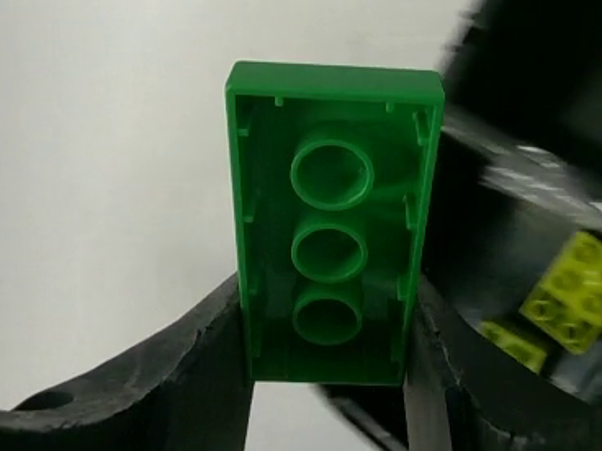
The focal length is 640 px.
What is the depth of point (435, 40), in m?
0.350
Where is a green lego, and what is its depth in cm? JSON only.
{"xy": [334, 144], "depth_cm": 10.6}
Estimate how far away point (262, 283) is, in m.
0.124
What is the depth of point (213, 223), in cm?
45.1
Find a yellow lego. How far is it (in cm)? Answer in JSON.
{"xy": [589, 281], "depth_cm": 28.5}
